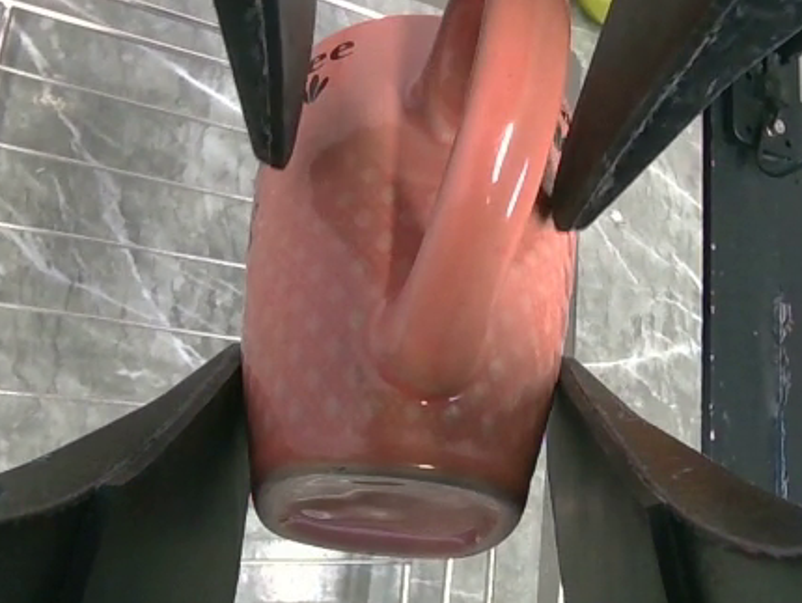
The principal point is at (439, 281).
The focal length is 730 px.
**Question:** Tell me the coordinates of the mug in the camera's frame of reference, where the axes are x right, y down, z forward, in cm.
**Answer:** (-0.4, -0.2, 11.0)

